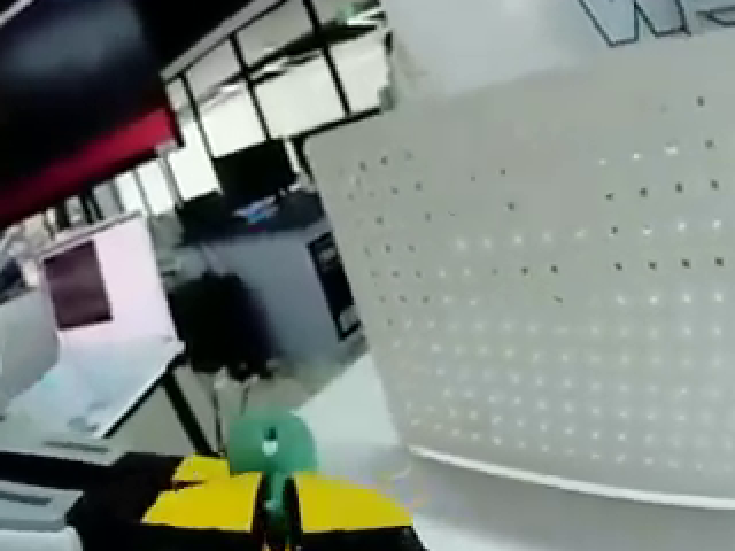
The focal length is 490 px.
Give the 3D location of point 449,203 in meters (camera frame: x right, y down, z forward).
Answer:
(0.066, -0.057, 0.385)

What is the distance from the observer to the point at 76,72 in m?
0.563

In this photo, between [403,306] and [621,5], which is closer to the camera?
[403,306]

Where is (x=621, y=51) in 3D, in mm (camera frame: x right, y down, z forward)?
(166, -134, 253)

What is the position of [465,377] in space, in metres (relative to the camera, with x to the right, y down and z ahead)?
(0.095, 0.097, 0.452)

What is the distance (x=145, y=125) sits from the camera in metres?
0.588

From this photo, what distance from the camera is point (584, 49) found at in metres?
2.291

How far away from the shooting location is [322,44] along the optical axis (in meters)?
3.833

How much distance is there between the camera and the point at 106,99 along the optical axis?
0.576 m

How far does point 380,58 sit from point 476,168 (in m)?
3.636

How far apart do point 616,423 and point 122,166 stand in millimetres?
673

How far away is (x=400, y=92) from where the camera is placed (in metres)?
2.664

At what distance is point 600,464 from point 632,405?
3.07 inches

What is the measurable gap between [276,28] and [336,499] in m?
4.644

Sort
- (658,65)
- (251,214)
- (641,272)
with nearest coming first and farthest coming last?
(658,65), (641,272), (251,214)

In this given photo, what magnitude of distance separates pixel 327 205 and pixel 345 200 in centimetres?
2.6

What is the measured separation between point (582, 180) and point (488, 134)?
3.02 inches

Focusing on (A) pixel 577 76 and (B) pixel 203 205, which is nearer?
(A) pixel 577 76

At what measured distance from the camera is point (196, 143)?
5304 millimetres

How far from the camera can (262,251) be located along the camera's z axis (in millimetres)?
2564

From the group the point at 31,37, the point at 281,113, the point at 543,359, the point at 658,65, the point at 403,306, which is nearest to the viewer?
the point at 658,65

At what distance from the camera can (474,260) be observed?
15.49 inches

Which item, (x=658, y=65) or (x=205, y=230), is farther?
(x=205, y=230)
